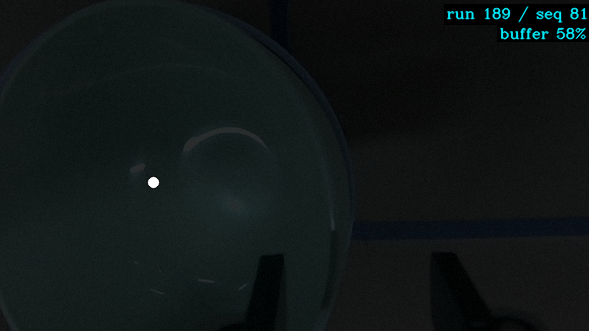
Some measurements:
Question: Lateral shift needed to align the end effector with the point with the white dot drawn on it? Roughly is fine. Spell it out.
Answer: Nine centimetres to the left.

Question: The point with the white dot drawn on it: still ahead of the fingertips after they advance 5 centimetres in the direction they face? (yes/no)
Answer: Yes.

